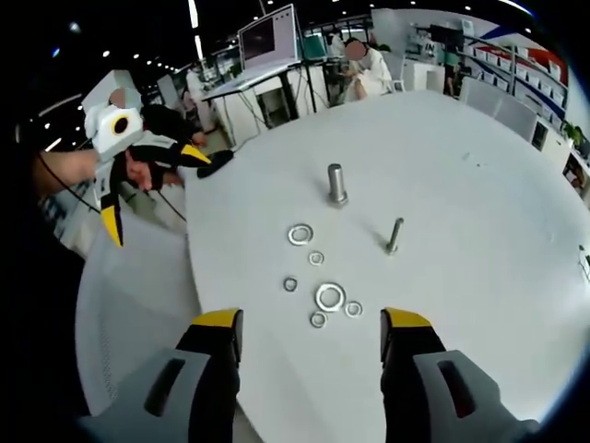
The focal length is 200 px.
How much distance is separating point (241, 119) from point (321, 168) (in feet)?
5.42

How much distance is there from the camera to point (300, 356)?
0.17 metres

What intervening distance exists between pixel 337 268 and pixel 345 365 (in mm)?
115

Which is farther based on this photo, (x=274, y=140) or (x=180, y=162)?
(x=274, y=140)

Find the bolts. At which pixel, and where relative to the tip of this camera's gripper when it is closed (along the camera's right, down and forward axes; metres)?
[337,183], offset (0.044, -0.118, 0.129)

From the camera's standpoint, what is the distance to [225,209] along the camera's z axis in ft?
1.11

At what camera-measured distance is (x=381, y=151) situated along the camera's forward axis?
0.36 metres

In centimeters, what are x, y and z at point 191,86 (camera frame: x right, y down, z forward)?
(-182.6, -229.9, 223.2)

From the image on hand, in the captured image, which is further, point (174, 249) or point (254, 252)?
point (174, 249)

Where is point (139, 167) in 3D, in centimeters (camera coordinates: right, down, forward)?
(-23.8, -8.5, 20.4)

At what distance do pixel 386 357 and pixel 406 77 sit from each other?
3712mm

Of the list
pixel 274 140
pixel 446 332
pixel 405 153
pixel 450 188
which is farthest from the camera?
pixel 274 140

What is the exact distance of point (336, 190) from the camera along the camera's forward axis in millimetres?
265

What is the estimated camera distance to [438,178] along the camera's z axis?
11.29 inches

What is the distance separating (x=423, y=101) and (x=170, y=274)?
968 mm

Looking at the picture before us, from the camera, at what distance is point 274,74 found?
0.46 metres

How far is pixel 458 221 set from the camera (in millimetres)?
225

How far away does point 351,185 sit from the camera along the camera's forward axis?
312 mm
